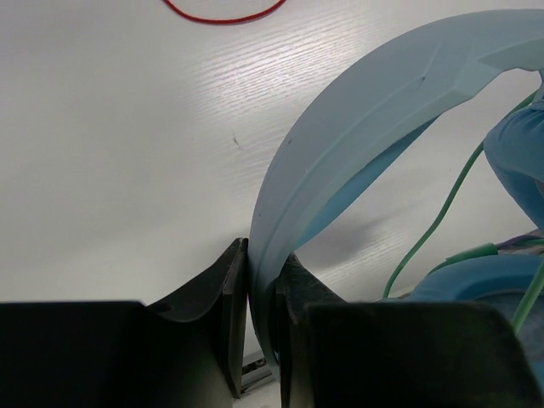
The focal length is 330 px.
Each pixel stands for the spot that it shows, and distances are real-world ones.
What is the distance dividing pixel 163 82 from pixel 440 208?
0.939 ft

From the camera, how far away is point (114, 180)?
28.1cm

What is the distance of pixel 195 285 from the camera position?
0.092m

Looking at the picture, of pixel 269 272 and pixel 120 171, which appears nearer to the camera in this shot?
pixel 269 272

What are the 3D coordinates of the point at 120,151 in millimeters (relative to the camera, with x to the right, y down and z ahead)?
(-131, -48, 281)

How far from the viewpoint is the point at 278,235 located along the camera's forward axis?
99 millimetres

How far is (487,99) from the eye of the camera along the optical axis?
33.1cm

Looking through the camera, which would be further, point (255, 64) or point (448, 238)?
point (448, 238)

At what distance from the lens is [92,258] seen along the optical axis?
0.282 metres

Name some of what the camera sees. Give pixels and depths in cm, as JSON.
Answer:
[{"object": "light blue over-ear headphones", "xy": [366, 127], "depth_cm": 8.6}]

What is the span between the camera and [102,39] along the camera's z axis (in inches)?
10.78

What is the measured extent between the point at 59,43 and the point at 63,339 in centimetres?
31.9

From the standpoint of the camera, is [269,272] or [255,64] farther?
[255,64]

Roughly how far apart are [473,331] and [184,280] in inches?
11.29

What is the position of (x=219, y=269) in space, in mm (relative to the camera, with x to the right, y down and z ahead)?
(-17, 19, 105)

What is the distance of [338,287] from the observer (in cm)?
31.9

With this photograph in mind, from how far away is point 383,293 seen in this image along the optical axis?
32.6 centimetres

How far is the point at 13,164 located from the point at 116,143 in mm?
83
